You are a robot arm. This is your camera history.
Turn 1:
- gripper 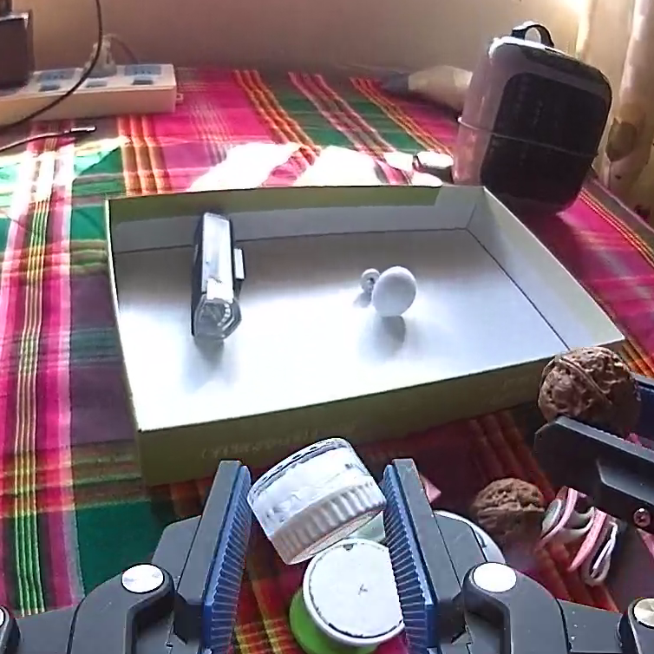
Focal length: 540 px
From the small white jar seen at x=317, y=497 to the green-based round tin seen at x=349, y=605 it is 57 mm.
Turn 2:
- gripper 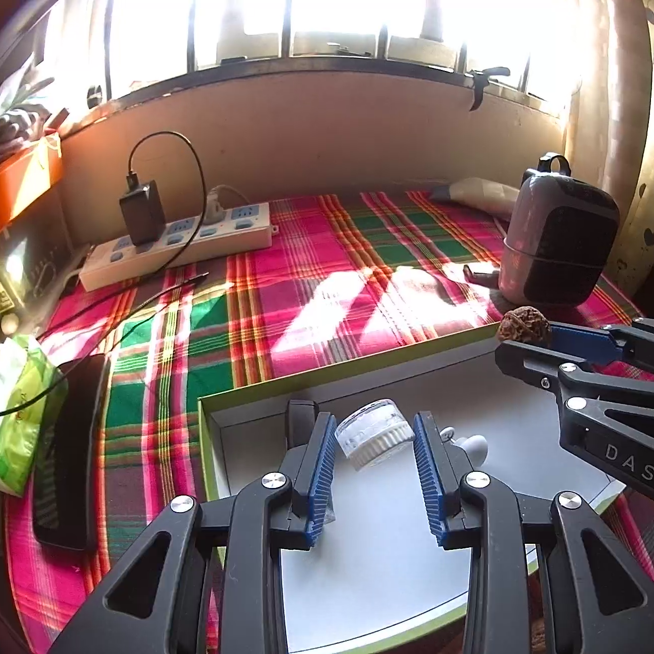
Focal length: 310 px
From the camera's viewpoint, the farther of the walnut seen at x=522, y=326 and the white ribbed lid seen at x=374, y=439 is the walnut.
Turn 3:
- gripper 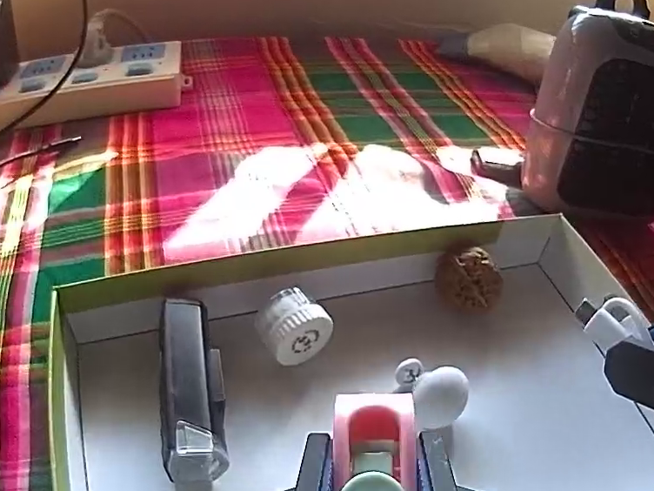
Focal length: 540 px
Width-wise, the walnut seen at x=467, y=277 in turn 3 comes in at 29 mm.
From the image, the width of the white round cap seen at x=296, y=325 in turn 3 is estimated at 29 mm.
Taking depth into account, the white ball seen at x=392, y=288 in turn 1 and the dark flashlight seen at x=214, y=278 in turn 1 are 89 mm apart.
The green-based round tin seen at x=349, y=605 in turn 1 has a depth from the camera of 138 mm.
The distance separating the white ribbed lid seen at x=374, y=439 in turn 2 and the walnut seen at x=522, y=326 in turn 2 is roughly 99 mm.
